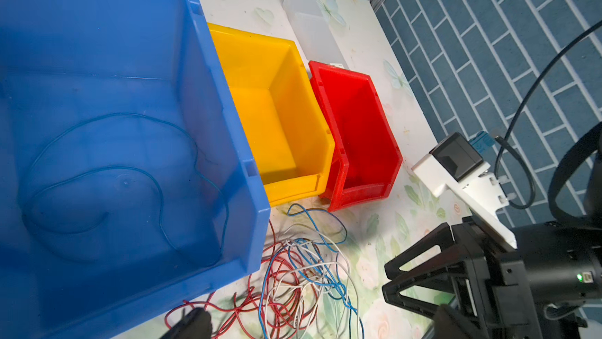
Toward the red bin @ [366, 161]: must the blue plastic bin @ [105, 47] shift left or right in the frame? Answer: Right
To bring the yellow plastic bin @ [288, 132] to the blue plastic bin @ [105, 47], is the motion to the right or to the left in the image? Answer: Left
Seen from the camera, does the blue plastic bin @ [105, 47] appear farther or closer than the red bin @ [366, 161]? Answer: Closer
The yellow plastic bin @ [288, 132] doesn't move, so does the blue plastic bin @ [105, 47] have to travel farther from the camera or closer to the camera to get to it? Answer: Farther
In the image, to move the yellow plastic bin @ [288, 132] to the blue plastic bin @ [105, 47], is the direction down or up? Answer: Up
